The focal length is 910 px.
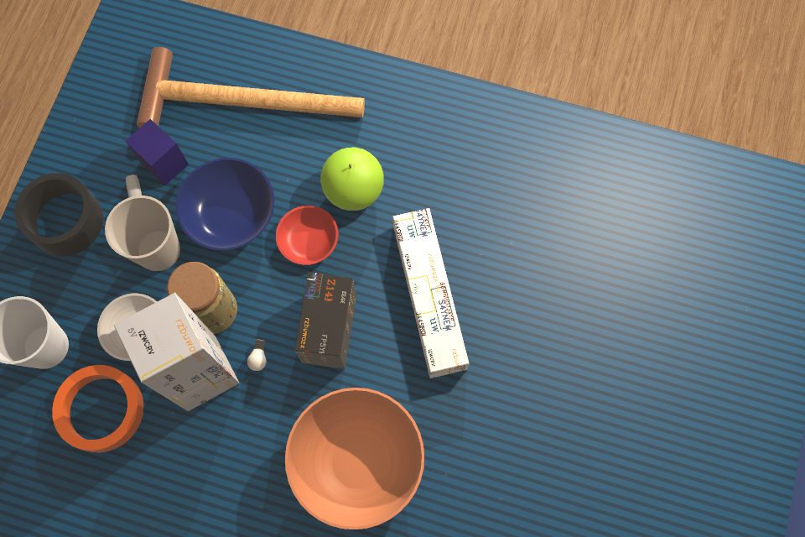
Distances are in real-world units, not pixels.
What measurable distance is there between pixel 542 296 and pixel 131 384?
19.87 inches

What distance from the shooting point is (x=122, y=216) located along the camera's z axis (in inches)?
42.89

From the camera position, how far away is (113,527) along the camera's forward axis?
1.051 metres

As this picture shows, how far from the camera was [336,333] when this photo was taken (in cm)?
103.7

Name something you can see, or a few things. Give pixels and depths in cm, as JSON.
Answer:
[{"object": "bowl", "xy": [225, 204], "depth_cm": 116.2}, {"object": "jar", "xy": [204, 294], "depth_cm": 101.4}]

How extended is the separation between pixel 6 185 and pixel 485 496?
1580mm

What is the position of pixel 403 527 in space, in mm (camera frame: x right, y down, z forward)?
(1, 297, 1047)

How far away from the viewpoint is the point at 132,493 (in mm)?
1061

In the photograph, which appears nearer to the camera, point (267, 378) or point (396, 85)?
point (267, 378)

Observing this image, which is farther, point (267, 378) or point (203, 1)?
point (203, 1)

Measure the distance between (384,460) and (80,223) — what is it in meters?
0.465

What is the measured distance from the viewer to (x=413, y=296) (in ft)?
3.566

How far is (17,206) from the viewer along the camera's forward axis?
1.117 m

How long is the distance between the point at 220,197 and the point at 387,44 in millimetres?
1204

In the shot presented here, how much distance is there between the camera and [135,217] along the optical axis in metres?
1.109

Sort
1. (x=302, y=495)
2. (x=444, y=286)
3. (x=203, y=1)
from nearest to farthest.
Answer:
(x=302, y=495), (x=444, y=286), (x=203, y=1)

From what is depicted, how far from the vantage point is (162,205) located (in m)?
1.072

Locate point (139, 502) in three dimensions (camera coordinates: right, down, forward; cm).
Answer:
(-30.5, 27.1, 105.9)
